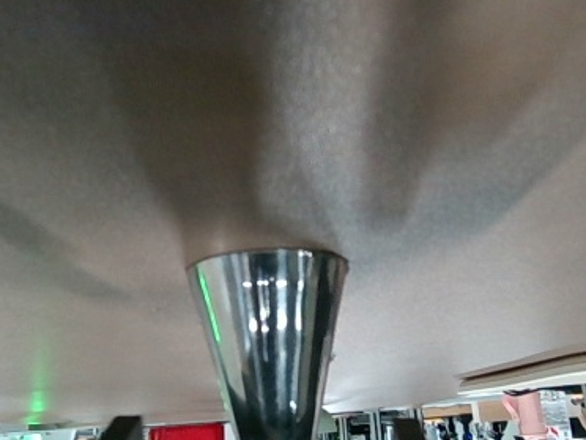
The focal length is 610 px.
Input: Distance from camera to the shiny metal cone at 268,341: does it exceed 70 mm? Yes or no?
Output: Yes
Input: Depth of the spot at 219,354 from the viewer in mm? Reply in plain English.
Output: The camera is separated from the spot at 219,354 by 146 mm.
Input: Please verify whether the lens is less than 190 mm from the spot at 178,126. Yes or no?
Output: Yes
